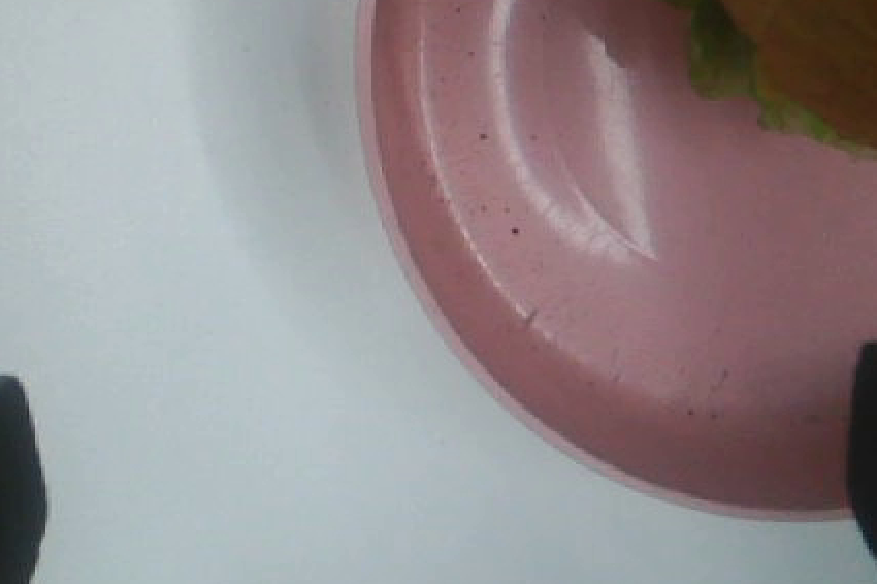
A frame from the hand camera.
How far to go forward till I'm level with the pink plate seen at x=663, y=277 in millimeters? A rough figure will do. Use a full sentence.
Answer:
In the gripper's forward direction, the gap from the tips to the pink plate measures 120 mm.
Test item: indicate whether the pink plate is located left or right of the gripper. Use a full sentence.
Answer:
From the hand's current position, the pink plate is to the right.
